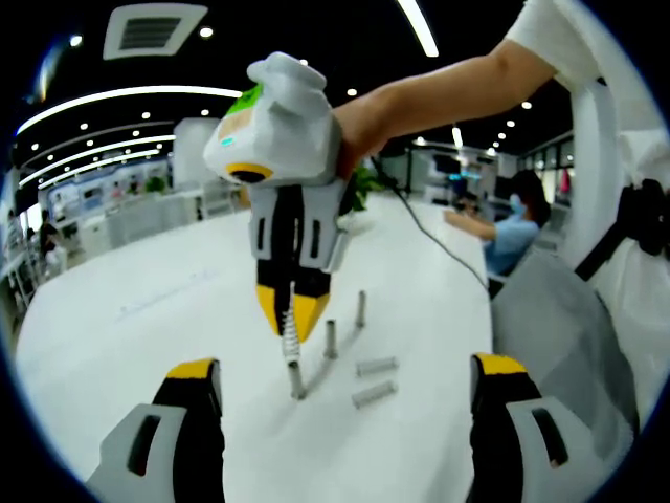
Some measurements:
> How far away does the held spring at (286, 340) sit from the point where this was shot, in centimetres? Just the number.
17.8
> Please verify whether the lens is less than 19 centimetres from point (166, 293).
No
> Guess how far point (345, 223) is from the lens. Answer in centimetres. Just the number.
91.4
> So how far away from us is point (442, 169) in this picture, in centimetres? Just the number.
466.2
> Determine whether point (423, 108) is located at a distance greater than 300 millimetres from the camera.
No
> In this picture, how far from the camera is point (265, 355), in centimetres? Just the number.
26.3
